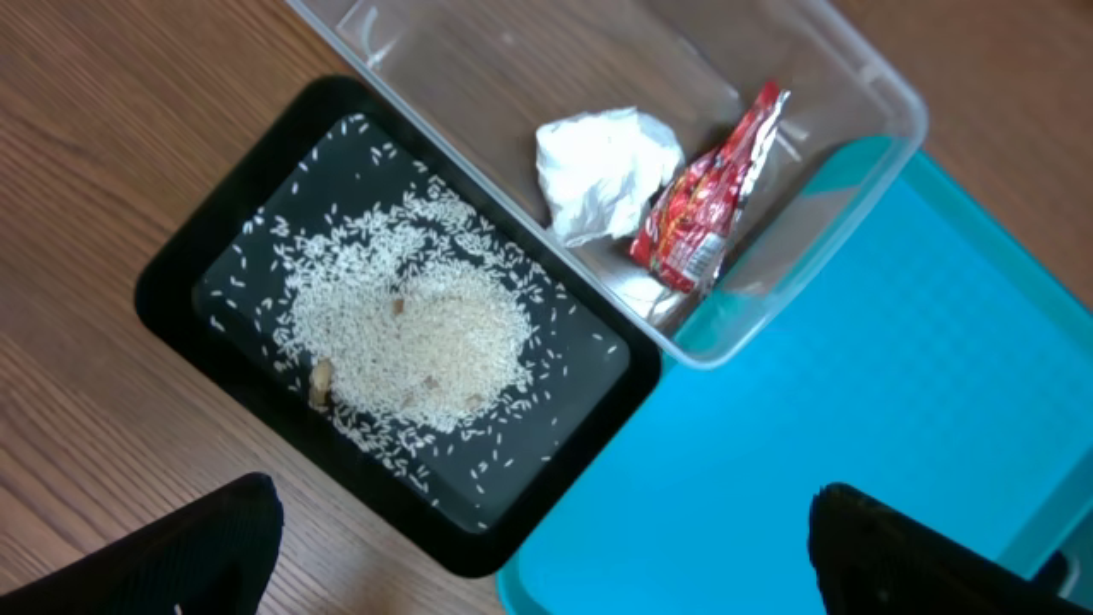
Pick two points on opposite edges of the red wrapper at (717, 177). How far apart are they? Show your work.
Real size ~ 13.3 cm
Edges: (661, 280), (770, 82)
Size in pixels = sqrt((770 - 661)**2 + (280 - 82)**2) = 226 px
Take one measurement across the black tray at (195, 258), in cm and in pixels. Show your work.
Real size ~ 27.6 cm
Edges: (224, 179), (574, 479)
Size in pixels = sqrt((574 - 224)**2 + (479 - 179)**2) = 461 px
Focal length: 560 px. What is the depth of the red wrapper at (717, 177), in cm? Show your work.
Distance = focal length * real size / size in pixels = 560 * 13.3 / 226 = 33.0 cm
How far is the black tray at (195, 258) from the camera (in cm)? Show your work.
Distance = focal length * real size / size in pixels = 560 * 27.6 / 461 = 33.5 cm
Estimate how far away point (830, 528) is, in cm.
9.0
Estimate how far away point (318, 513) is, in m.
0.363
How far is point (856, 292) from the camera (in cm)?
38.3
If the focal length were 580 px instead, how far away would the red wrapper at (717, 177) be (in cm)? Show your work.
Distance = focal length * real size / size in pixels = 580 * 13.3 / 226 = 34.1 cm
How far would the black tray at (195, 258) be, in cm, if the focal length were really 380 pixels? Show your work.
Distance = focal length * real size / size in pixels = 380 * 27.6 / 461 = 22.8 cm
